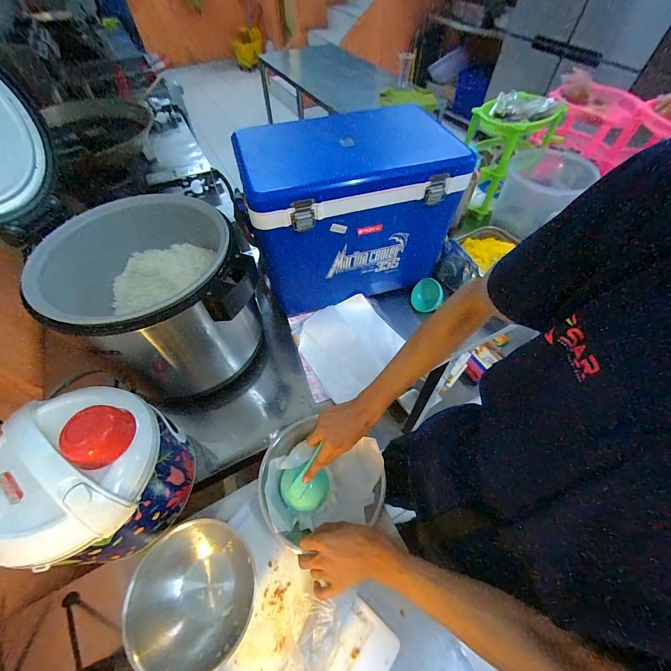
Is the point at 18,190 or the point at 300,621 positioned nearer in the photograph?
the point at 300,621

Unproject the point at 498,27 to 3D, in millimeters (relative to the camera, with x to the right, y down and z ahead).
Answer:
(999, -1891, 1845)

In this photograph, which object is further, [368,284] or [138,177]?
[138,177]

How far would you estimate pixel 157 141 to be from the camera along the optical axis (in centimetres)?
124.4

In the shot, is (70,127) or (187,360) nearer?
(187,360)

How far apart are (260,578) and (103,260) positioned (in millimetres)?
756

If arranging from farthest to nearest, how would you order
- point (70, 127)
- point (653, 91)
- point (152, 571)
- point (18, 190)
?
1. point (70, 127)
2. point (653, 91)
3. point (18, 190)
4. point (152, 571)

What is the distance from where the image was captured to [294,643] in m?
0.482

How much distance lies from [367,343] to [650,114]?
1067mm

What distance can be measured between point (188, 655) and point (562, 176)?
60.36 inches

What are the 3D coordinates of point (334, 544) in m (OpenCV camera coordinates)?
(-0.002, 0.333, 0.478)

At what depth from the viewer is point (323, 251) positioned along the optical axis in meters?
0.715

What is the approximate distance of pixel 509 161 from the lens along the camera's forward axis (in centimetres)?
100.5

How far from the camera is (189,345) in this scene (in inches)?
29.53

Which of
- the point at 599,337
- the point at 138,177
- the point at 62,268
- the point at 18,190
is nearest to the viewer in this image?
the point at 599,337

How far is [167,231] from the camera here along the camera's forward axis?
73.5cm

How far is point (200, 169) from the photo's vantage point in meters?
1.305

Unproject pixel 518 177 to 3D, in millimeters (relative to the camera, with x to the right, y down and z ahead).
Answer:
(620, -534, 1017)

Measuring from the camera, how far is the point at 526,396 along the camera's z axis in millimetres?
440

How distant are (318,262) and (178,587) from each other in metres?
0.682

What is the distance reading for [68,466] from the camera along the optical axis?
411mm

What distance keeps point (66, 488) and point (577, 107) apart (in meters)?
1.575

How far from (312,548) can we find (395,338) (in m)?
0.530
